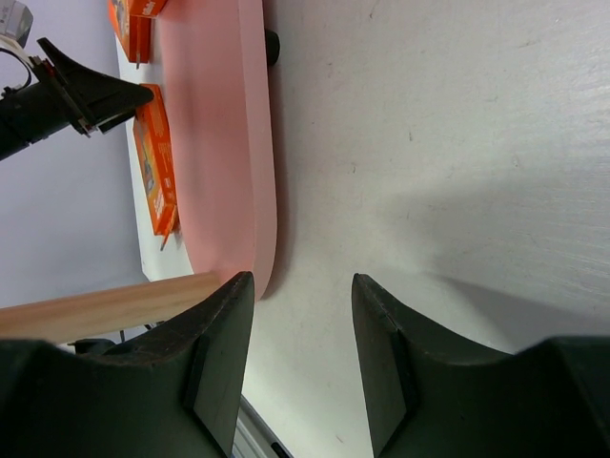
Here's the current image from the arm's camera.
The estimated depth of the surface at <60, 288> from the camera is 76cm.
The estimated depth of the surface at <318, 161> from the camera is 21cm.
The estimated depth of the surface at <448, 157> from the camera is 14cm.
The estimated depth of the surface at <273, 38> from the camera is 23cm.
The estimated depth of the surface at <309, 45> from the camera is 20cm.
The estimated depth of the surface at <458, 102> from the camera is 13cm.
